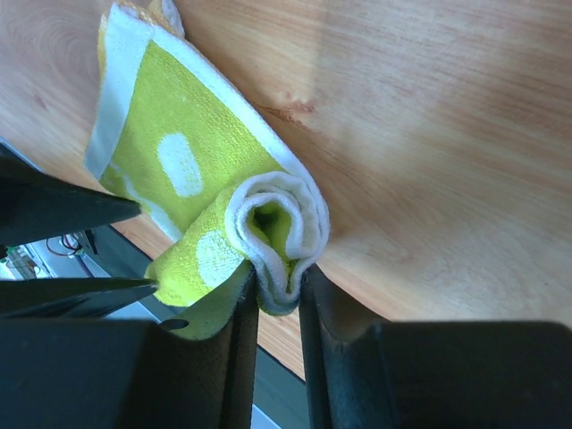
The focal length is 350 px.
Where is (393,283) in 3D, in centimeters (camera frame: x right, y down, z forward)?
(4.6, 2.9, 14.2)

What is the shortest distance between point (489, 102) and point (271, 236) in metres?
0.082

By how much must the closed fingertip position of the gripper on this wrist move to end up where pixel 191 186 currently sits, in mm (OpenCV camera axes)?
(-44, -33, 23)

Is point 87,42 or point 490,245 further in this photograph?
point 87,42

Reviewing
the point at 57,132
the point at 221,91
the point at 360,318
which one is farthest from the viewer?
the point at 57,132

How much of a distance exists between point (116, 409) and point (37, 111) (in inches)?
13.97

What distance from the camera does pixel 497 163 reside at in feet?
0.304

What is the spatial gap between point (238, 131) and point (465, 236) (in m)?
0.089

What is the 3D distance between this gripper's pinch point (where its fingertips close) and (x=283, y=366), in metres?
0.150

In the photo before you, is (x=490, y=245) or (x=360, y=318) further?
(x=490, y=245)

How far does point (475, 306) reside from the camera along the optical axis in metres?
0.122

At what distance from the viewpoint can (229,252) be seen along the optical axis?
147 millimetres

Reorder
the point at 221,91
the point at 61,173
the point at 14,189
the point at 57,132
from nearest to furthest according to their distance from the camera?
the point at 221,91
the point at 14,189
the point at 57,132
the point at 61,173

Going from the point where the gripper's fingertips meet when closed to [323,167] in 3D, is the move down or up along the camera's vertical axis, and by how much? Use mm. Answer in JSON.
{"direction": "up", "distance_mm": 38}

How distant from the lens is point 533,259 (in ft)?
0.331

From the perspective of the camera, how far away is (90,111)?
0.765 ft

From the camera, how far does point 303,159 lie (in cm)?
13.6

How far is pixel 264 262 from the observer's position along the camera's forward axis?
0.123m

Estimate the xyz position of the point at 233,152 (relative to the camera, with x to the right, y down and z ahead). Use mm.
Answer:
(-20, -25, 142)

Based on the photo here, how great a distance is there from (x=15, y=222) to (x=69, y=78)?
0.334 feet

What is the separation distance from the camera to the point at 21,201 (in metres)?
0.180

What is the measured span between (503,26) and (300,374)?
24.1 centimetres

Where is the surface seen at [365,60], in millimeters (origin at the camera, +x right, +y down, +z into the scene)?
(24, -44, 100)

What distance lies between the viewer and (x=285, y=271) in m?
0.128

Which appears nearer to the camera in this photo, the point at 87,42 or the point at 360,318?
the point at 360,318

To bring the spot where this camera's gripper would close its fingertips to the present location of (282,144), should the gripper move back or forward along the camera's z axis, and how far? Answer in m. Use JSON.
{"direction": "back", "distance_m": 0.021}
